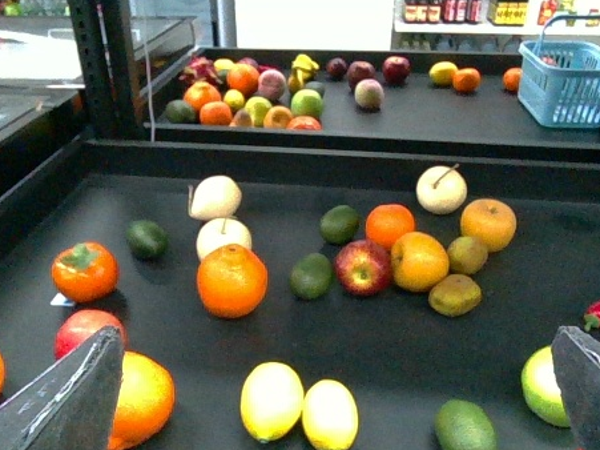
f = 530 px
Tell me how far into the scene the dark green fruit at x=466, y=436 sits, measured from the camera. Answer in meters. about 0.516 metres
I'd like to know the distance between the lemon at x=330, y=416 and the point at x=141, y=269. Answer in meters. about 0.412 metres
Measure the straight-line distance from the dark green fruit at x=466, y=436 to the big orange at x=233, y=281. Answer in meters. about 0.333 metres
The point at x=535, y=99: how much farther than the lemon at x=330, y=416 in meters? about 0.860 metres
